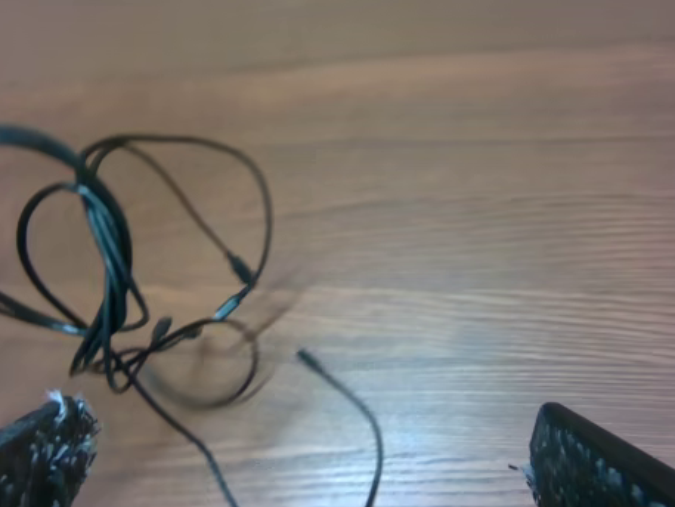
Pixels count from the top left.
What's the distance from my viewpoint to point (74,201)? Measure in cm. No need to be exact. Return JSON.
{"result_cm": 65}
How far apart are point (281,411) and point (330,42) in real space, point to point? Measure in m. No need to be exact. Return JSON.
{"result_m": 0.51}
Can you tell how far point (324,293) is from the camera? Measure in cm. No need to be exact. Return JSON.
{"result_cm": 53}
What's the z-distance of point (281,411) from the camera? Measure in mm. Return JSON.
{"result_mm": 474}
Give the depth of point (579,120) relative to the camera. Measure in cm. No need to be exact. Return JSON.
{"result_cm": 60}
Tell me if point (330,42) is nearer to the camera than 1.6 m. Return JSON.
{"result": true}
